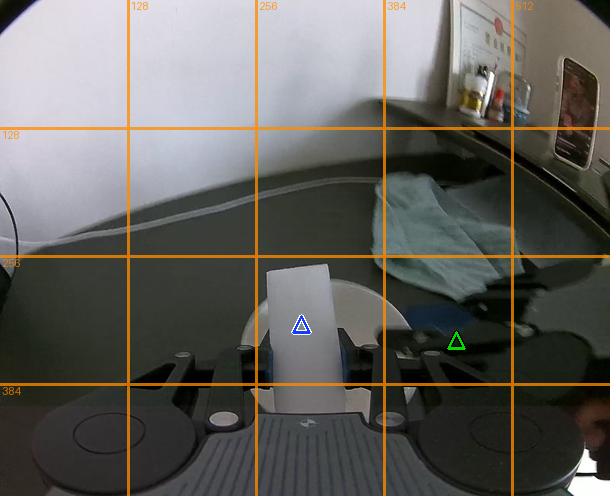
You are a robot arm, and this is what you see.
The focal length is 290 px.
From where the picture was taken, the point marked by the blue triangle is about 12 cm away.
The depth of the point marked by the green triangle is 13 cm.
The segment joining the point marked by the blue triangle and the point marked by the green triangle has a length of 8 cm.
